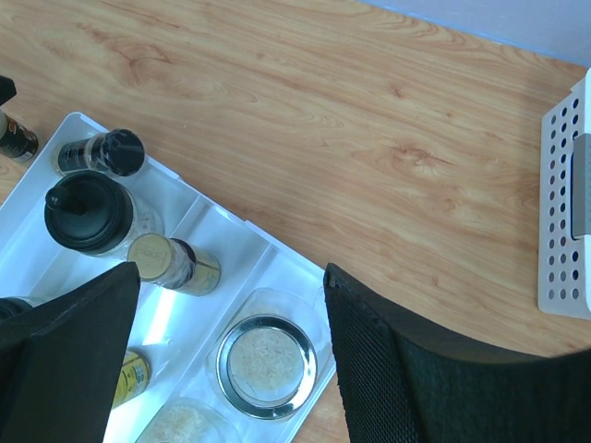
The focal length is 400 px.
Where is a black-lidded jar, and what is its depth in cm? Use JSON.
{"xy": [98, 217], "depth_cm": 29.4}
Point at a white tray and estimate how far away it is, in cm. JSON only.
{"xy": [17, 265], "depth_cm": 41.0}
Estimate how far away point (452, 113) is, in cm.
40.0
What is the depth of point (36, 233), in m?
0.415
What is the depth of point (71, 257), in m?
0.406
